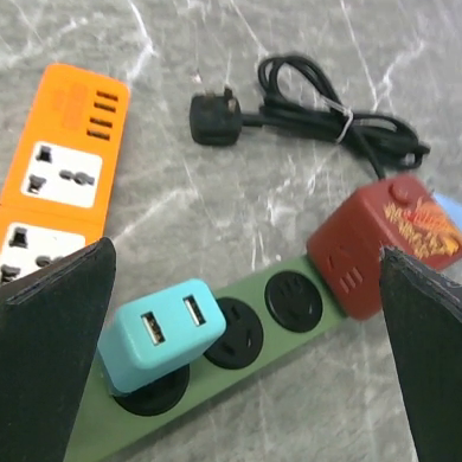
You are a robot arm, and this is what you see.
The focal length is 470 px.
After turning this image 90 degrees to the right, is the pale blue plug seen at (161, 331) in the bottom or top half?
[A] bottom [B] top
[B]
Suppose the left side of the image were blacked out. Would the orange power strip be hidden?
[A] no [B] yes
[B]
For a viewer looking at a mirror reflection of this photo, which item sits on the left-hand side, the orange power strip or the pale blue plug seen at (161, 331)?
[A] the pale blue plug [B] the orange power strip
[A]
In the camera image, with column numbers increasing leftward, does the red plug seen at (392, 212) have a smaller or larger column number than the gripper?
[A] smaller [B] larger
[A]
